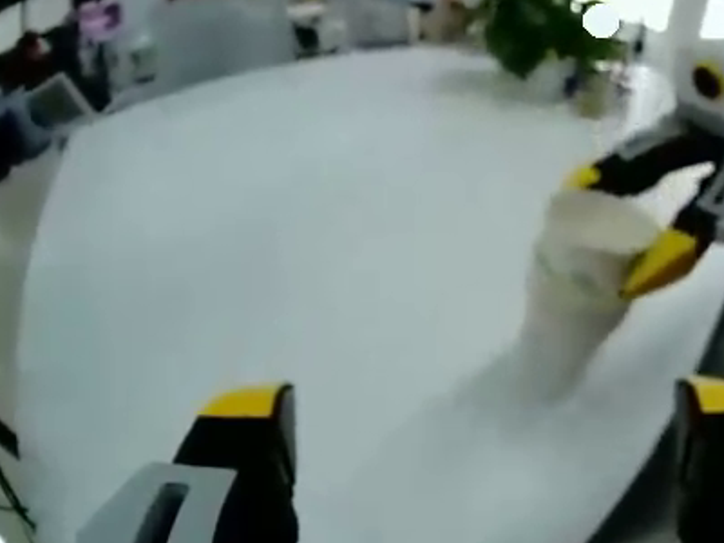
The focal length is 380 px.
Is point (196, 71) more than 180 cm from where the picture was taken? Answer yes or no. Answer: No
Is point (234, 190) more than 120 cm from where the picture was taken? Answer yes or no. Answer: No
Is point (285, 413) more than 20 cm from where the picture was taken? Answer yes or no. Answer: No
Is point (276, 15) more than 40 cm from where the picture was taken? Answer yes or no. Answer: Yes
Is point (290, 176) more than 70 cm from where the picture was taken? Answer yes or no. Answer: No
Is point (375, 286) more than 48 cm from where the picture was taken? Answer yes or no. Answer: No
